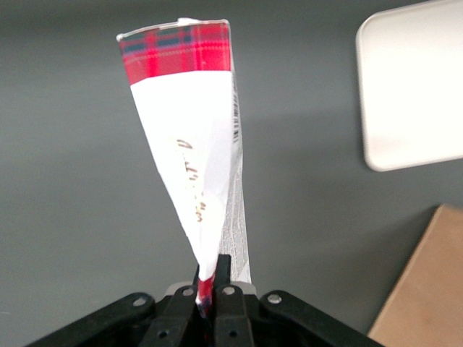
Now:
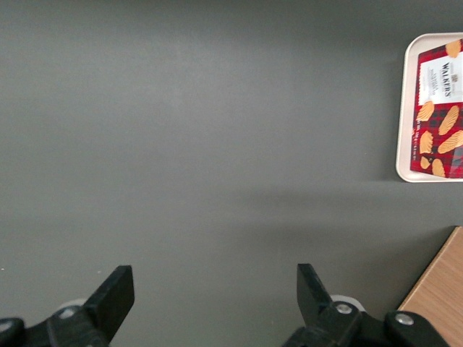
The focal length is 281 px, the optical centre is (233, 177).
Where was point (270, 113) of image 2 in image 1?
hidden
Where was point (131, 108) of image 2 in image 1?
[89, 144]
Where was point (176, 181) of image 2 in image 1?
[149, 206]
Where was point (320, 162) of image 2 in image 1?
[287, 165]
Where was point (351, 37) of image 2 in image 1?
[297, 32]
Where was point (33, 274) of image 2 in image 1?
[35, 313]
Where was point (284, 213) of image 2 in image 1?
[261, 220]
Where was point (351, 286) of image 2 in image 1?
[341, 279]
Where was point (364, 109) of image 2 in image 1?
[324, 104]
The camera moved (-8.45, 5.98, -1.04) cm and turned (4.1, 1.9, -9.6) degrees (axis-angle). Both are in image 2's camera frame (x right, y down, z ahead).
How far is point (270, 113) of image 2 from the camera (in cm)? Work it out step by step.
Match in image 1: hidden, so can't triangulate
Depth by eye ~ 53.0 cm
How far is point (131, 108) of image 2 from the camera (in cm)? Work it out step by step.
Match in image 1: (89, 144)
Lens distortion: small
Corrected for the turn = (89, 144) rotated by (-4.1, -1.9, 9.6) degrees = (84, 139)
Disparity in x = 84 - 131 = -47 px
Pixels from centre = 84 - 233 = -149 px
Depth = (focal length * move right - pixels from centre * move ahead) / disparity = (281 * (-8.45) - (-149) * (-1.04)) / (-47) = (-2374.45 - 154.96) / (-47) = -2529.41 / (-47) = 53.8 cm
